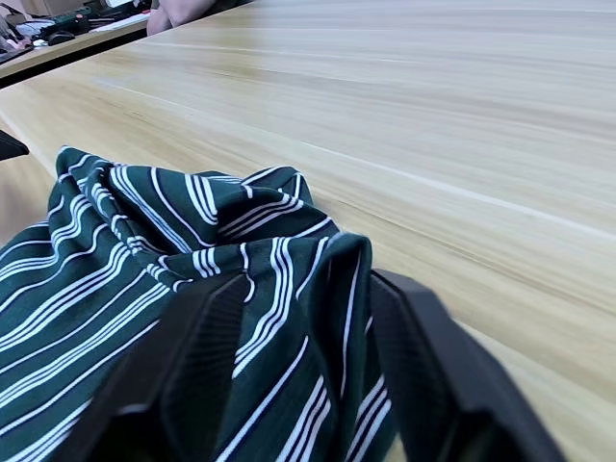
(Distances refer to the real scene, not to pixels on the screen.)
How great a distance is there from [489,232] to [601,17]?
0.396 meters

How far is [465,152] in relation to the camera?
0.200 m

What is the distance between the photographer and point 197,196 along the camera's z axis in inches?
6.67

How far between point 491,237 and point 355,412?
0.111 metres

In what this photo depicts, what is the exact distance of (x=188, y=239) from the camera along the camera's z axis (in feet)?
0.579

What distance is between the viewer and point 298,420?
0.112 metres

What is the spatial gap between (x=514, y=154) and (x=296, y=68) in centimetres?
28.7

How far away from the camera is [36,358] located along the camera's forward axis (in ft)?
0.486

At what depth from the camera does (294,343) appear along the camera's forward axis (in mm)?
126

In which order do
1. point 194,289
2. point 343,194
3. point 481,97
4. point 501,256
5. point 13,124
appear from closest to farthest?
point 194,289 → point 501,256 → point 343,194 → point 481,97 → point 13,124

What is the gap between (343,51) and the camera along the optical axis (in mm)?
383

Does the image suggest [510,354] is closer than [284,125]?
Yes

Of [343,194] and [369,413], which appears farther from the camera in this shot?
[343,194]

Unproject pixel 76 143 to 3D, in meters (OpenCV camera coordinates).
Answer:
(-0.267, -0.122, 0.335)

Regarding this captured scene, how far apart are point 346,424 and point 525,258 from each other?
0.369ft

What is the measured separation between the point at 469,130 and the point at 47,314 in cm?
29.7

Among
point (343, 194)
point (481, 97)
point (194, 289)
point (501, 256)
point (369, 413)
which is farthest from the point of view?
point (481, 97)

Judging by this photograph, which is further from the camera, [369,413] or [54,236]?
[54,236]

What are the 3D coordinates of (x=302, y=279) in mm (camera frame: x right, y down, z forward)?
(-3, 14, 136)

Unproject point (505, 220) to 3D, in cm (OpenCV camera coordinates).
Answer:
(10.5, -1.5, 15.6)

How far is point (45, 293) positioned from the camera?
17.1cm

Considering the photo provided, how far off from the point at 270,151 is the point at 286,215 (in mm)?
97

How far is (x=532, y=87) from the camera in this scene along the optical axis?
241mm
